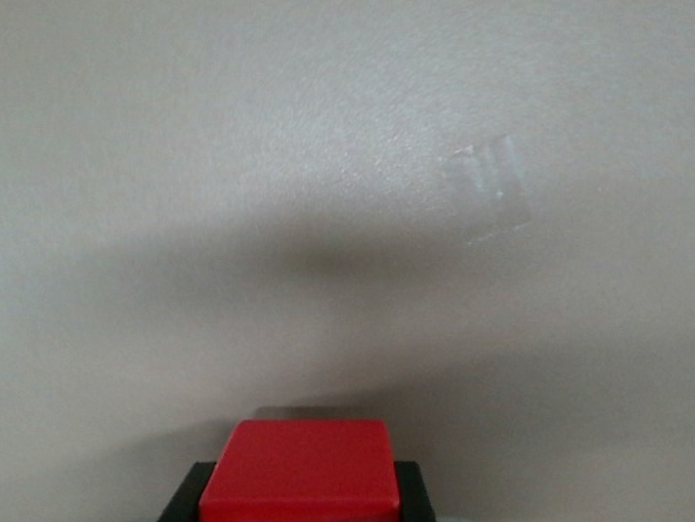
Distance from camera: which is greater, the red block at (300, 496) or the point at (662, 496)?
the point at (662, 496)
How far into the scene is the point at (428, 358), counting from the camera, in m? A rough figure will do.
approx. 0.18 m
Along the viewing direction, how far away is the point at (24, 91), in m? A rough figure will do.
approx. 0.17 m
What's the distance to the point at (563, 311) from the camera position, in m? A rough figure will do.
approx. 0.18 m
